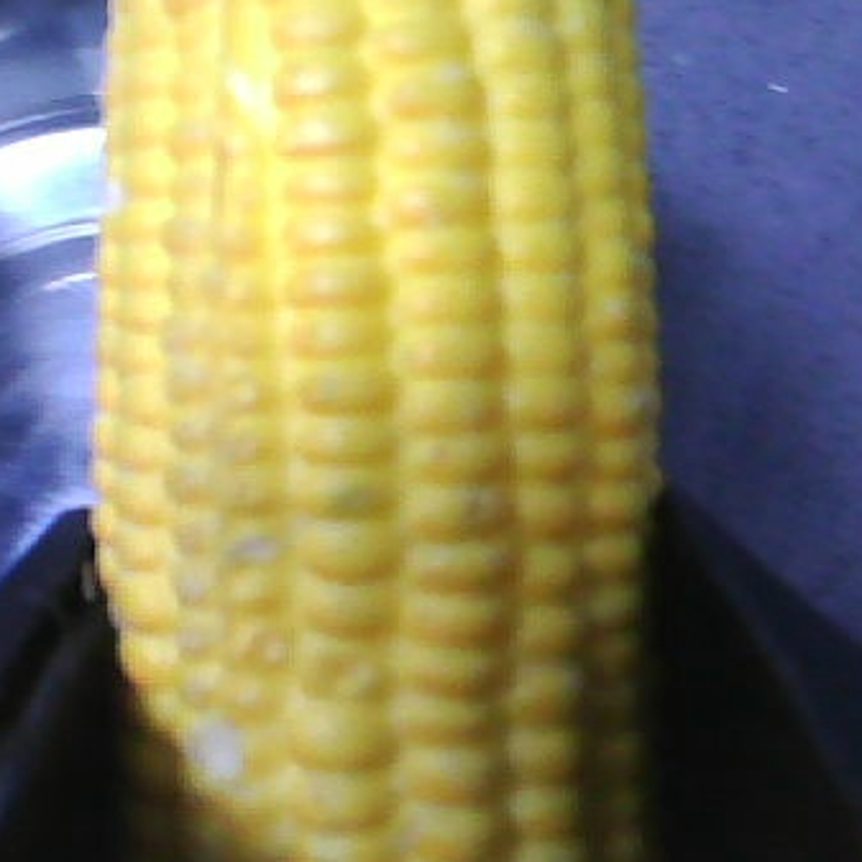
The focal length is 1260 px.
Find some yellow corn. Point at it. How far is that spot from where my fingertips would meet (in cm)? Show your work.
Where the fingertips would meet: pixel (382, 594), depth ≈ 11.7 cm
Yellow corn: pixel (377, 349), depth ≈ 7.7 cm
Ahead = object depth − fingertip depth = 7.7 − 11.7 = -4.0 cm
Right of the fingertips ≈ -0.1 cm
Down from the fingertips ≈ -2.6 cm
Total distance = √(ahead² + right² + down²) = √((-4.0)² + (-0.1)² + (-2.6)²) = 4.8 cm
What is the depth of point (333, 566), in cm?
7.6
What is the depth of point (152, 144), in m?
0.090
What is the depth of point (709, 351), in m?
0.351
